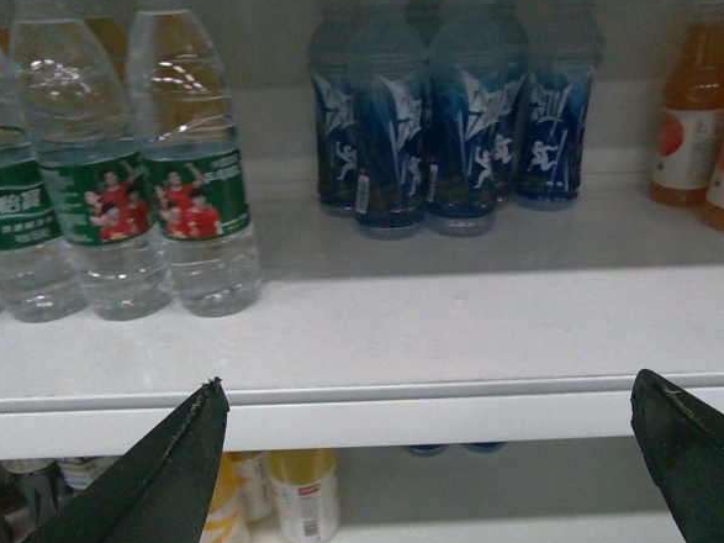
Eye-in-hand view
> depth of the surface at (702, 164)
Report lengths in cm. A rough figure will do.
around 49cm
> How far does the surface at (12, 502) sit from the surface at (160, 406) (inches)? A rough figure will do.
around 15in
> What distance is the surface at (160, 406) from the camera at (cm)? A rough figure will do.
around 30cm
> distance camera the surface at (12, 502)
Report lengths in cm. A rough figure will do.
around 53cm
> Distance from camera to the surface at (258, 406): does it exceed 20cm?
yes
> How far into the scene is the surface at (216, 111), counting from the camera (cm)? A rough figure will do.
around 31cm
